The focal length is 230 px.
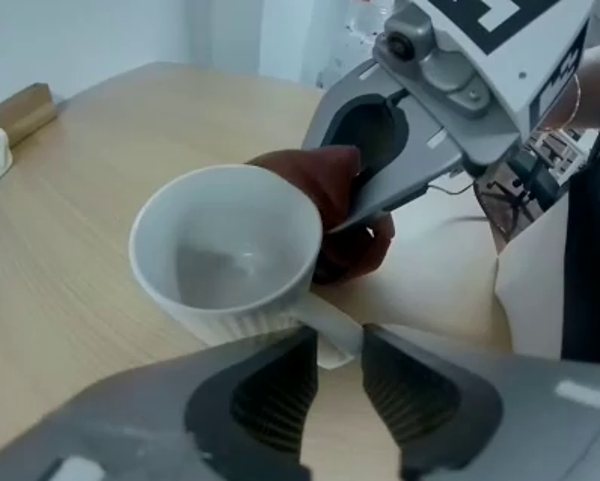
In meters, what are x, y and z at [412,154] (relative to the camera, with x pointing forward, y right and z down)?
(0.106, 0.060, -0.045)

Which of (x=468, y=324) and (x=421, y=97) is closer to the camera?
(x=421, y=97)

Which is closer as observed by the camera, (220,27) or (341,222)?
(341,222)

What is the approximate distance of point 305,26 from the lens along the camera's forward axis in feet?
2.833

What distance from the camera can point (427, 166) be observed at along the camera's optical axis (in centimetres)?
10.2

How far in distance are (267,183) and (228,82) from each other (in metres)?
0.543

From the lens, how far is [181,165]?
0.282m

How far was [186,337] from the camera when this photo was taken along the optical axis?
0.167 meters

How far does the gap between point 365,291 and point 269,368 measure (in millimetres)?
144

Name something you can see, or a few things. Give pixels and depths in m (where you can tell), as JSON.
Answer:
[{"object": "white mug", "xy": [229, 251]}, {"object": "small white-and-tan block", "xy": [6, 128]}, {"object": "bunched brown cloth", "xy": [333, 189], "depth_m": 0.119}]

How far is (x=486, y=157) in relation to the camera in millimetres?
86

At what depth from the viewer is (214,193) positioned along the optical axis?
5.03 inches

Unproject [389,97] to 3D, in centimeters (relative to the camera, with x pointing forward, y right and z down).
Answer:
(11.0, 5.2, -8.4)

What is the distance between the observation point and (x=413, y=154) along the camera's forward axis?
106 mm

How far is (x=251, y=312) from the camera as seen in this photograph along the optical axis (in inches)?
4.07

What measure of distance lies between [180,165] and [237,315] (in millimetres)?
259

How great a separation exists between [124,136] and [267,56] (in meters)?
0.807

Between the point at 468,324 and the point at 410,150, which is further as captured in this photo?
the point at 468,324
